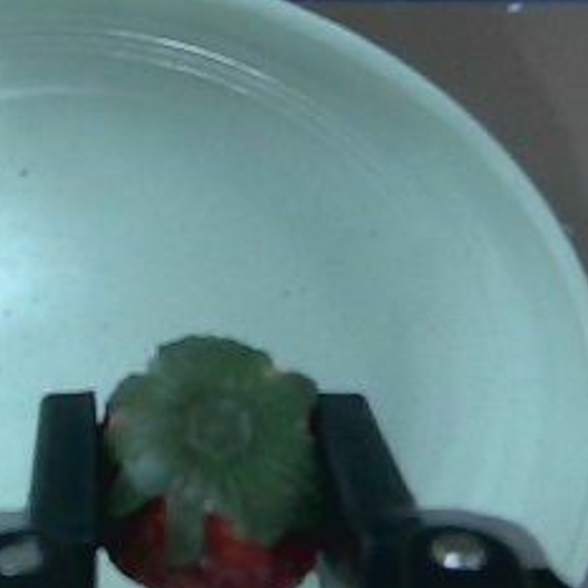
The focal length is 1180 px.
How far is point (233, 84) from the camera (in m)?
0.20
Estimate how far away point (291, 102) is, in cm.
20.0
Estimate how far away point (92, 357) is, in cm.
23.0
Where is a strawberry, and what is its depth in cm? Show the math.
Position in the image: (213, 490)
Edge pixels: (107, 475), (316, 475)
Apparent size = 316 - 107 = 209 px
True size ≈ 2.4 cm
Distance from the camera = focal length · true size / apparent size = 1180 · 2.4 / 209 = 13.6 cm
